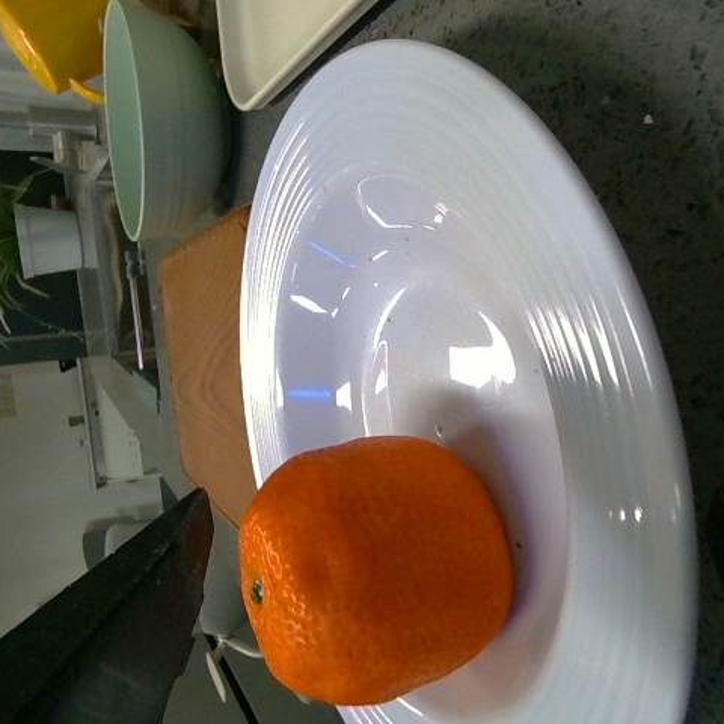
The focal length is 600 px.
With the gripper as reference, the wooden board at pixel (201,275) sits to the left.
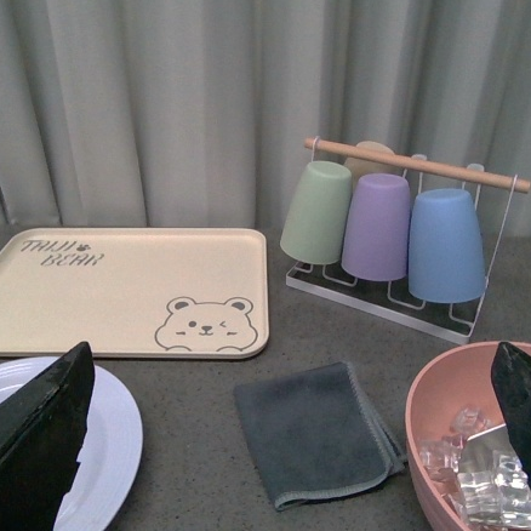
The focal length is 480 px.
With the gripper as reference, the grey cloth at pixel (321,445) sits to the right.
